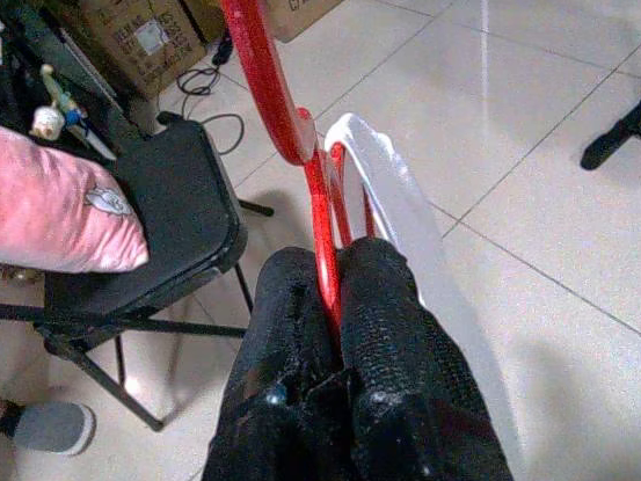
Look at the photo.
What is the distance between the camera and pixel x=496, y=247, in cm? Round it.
roughly 97 cm
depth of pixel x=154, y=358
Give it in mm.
roughly 1150 mm
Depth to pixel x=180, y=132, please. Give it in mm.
roughly 928 mm
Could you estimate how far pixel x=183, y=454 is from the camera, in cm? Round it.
roughly 99 cm
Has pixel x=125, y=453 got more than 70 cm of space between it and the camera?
yes
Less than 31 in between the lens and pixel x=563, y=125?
no
